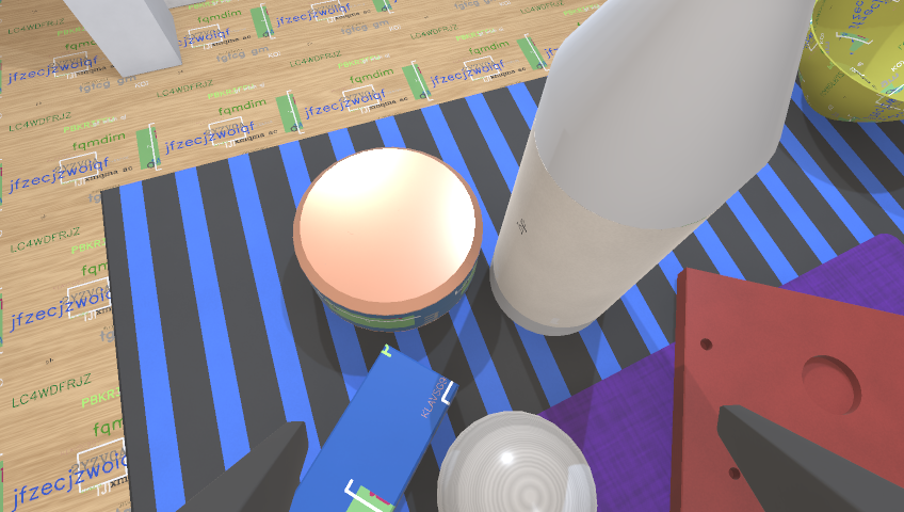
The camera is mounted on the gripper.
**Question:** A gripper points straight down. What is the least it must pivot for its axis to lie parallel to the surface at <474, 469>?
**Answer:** ~51 deg

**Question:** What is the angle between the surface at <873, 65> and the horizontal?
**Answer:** ~50 deg

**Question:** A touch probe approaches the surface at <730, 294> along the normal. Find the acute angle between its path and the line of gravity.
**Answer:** ~0 deg

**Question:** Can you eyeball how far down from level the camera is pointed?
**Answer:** ~66 deg

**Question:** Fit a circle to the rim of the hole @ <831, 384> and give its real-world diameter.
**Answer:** ~3 centimetres

